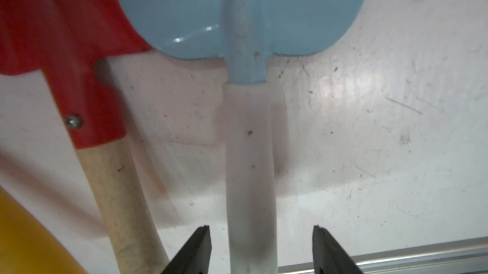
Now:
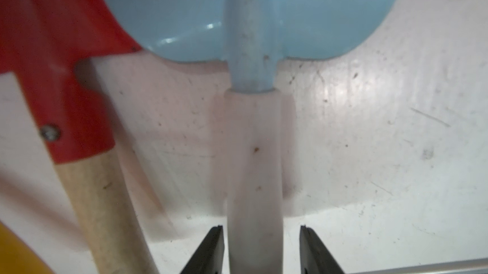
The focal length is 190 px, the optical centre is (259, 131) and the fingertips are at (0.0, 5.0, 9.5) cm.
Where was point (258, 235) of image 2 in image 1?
[252, 209]
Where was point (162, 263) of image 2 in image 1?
[166, 250]
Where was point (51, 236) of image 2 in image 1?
[64, 223]
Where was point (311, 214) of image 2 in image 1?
[303, 198]
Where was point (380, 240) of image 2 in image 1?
[368, 223]
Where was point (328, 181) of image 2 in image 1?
[317, 166]
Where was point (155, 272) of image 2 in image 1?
[161, 250]
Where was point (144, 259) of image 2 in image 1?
[152, 237]
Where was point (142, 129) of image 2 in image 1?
[150, 120]
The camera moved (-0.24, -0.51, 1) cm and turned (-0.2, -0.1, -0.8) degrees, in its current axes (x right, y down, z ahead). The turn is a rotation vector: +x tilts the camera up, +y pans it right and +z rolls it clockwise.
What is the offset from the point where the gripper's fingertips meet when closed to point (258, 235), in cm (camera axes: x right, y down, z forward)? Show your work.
In image 1: (252, 209)
Lens distortion: small
Without the rotation = (252, 209) rotated by (0.2, 0.1, 0.8) degrees = (251, 208)
Disparity in y = 208 - 235 = -27 px
Pixels from centre = 208 - 131 = 77 px
Depth = (focal length × move down - pixels from centre × move ahead) / disparity = (190 × (-0.51) - 77 × 1) / (-27) = (-96.9 - 77) / (-27) = -173.9 / (-27) = 6.4 cm
Right of the camera ≈ -0.1 cm
Down from the camera ≈ 3.3 cm
Offset = (right, down, depth) - fingertips = (-0.1, 3.3, 6.4) - (0.0, 5.0, 9.5) = (-0.1, -1.7, -3.1) cm
Between the fingers? no
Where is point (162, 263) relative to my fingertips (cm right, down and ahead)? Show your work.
In image 1: (166, 250)
Lens distortion: small
Without the rotation = (166, 250) rotated by (0.2, 0.1, 0.8) degrees = (165, 248)
Disparity in y = 248 - 263 = -15 px
Pixels from centre = 248 - 131 = 117 px
Depth = (focal length × move down - pixels from centre × move ahead) / disparity = (190 × (-0.51) - 117 × 1) / (-15) = (-96.9 - 117) / (-15) = -213.9 / (-15) = 14.3 cm
Right of the camera ≈ -7.4 cm
Down from the camera ≈ 9.4 cm
Offset = (right, down, depth) - fingertips = (-7.4, 9.4, 14.3) - (0.0, 5.0, 9.5) = (-7.4, 4.4, 4.8) cm
Between the fingers? no
